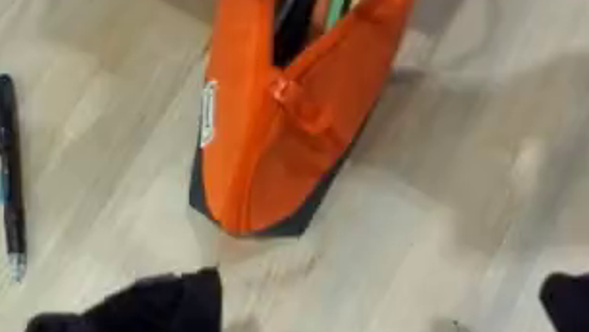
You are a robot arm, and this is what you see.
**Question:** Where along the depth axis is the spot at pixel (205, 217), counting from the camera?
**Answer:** Around 44.4 cm

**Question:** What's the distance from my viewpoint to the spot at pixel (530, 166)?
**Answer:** Around 45.5 cm

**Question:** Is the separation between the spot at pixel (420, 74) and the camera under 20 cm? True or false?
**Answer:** False

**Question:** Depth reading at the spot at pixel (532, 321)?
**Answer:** Around 42.3 cm

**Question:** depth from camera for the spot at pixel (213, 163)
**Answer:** Around 40.4 cm

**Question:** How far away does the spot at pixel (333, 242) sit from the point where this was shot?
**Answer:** Around 43.9 cm

